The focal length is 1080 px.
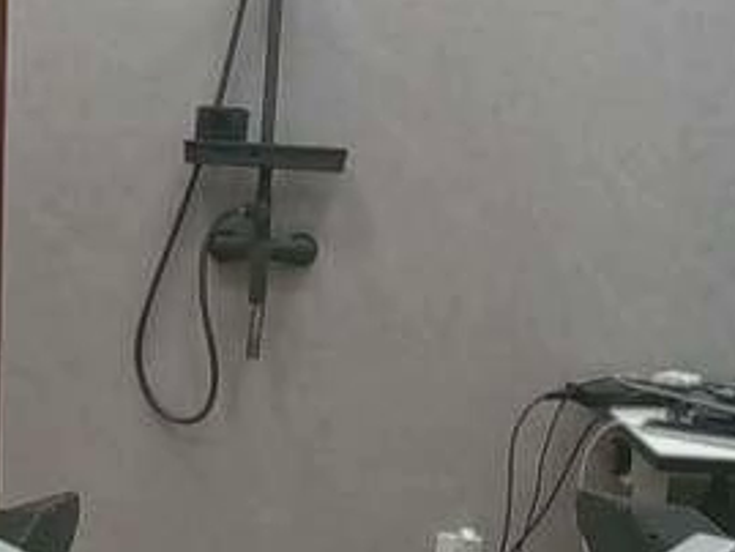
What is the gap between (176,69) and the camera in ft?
6.306

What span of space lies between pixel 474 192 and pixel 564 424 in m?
0.454

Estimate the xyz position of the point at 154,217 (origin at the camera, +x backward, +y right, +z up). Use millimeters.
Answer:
(-1945, -391, 108)

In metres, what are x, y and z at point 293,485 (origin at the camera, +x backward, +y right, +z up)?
(-2.009, -0.139, -0.390)

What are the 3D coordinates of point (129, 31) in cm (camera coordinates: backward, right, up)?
(-191.1, -43.0, 44.3)

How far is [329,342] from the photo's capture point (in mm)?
1985

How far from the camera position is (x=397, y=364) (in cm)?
199.5

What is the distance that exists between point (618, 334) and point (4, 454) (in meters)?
1.163

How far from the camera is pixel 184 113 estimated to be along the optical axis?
1.931 m

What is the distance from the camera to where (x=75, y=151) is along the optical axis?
1.927m

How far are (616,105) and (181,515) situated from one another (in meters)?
1.096

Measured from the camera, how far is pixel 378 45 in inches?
76.23

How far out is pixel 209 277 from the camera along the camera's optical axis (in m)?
1.955

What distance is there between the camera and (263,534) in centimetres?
201.6

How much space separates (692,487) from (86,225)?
1126 millimetres

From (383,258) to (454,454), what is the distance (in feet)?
1.278

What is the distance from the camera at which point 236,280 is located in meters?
1.957

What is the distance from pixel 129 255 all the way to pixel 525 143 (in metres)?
0.748
